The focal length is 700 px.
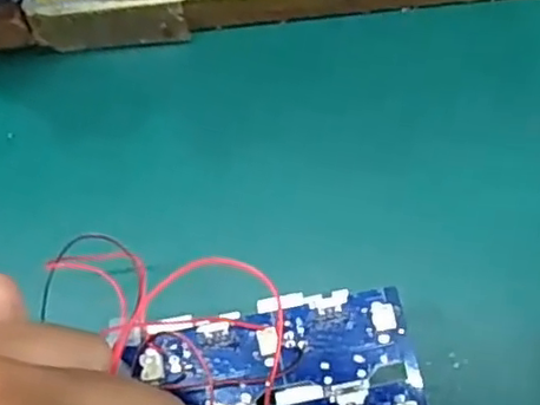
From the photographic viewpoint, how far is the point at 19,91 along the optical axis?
0.257 meters

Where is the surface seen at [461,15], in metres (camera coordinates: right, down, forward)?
(0.072, -0.070, 0.262)

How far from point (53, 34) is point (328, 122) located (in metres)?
0.102

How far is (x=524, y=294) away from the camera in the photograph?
0.770 feet

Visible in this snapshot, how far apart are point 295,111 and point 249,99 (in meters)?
0.017

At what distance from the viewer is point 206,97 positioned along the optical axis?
25.5cm

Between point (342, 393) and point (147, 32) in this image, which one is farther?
point (147, 32)

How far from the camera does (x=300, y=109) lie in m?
0.257

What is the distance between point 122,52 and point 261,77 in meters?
0.052

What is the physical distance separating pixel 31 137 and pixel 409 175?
5.34 inches

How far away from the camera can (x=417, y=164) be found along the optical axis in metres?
0.252

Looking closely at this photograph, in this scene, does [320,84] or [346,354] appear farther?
[320,84]

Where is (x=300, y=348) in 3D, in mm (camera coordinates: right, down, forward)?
(8, 38, 183)

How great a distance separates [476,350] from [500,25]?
121mm

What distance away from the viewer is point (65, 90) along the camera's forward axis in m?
0.255

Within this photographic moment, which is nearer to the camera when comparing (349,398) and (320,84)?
(349,398)

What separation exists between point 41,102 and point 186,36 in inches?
2.27

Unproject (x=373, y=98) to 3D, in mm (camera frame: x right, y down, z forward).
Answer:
(38, -38, 257)

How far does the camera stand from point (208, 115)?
0.834 ft

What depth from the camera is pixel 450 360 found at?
228mm

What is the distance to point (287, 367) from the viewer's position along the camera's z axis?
18.2 centimetres
